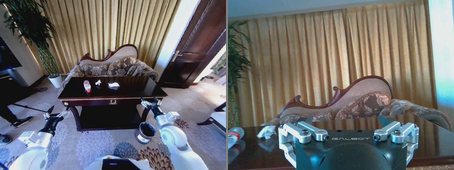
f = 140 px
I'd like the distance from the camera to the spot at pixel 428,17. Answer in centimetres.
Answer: 246
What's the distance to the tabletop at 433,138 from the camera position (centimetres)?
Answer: 49
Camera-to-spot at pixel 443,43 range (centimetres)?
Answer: 185
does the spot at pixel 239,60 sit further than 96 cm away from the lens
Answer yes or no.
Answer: Yes.
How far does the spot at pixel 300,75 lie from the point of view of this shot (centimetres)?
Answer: 257
